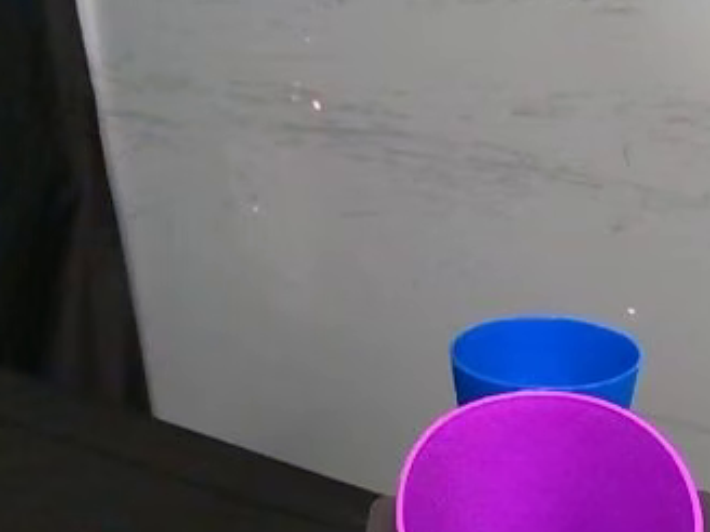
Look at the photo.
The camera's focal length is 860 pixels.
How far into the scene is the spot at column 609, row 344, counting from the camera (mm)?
Approximately 293 mm.
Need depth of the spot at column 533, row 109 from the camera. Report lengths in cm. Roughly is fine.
That's 68 cm.
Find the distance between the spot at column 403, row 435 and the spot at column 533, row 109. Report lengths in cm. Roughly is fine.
They're about 37 cm apart.
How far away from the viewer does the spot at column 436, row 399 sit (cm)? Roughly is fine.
83 cm.
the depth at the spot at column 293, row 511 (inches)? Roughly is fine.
Its depth is about 20 in.
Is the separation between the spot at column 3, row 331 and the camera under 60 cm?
nope
